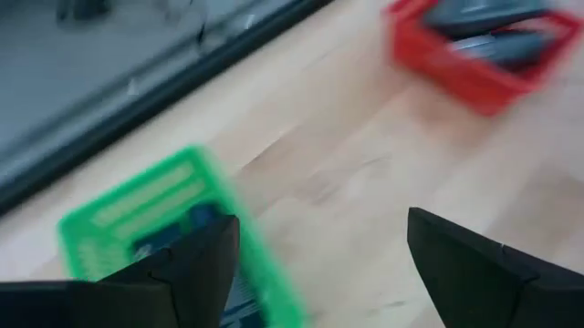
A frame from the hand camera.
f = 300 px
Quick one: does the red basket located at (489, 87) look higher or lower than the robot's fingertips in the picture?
In the picture, the red basket located at (489, 87) appears higher than the robot's fingertips.
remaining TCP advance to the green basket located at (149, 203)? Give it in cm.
11.4 cm from the fingertips.
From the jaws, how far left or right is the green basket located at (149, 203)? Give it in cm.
Roughly 12.6 cm to the left for the green basket located at (149, 203).
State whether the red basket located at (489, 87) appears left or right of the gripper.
That's right.
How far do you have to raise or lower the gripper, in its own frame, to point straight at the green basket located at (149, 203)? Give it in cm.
In the gripper's frame, the vertical correction needed to align with the green basket located at (149, 203) is 5.2 cm down.
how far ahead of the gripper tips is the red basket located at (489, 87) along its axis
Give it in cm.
18.3 cm forward.
